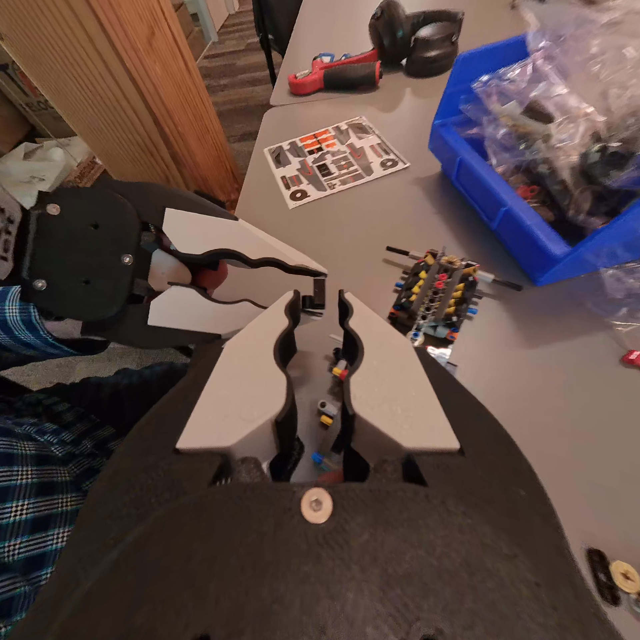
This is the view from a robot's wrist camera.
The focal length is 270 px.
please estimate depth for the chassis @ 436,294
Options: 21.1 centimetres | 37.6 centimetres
21.1 centimetres
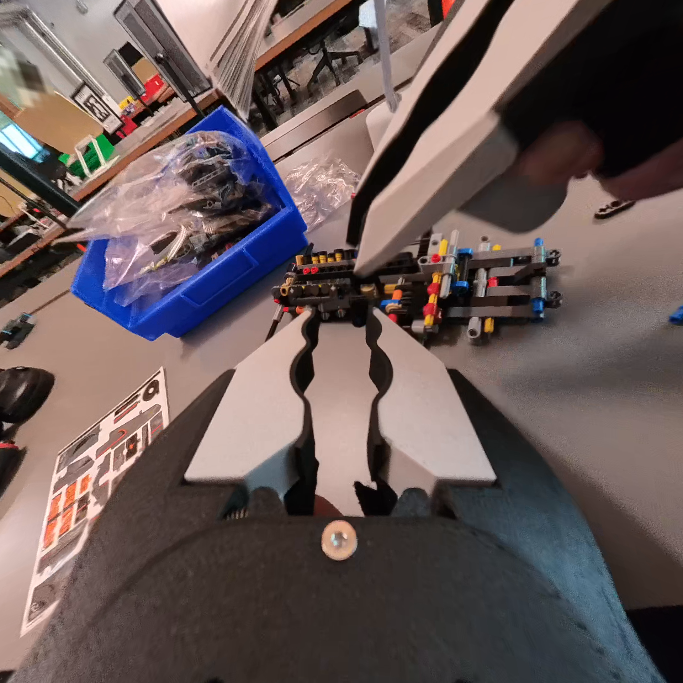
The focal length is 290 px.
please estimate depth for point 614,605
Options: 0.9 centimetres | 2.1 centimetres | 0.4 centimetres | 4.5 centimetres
4.5 centimetres
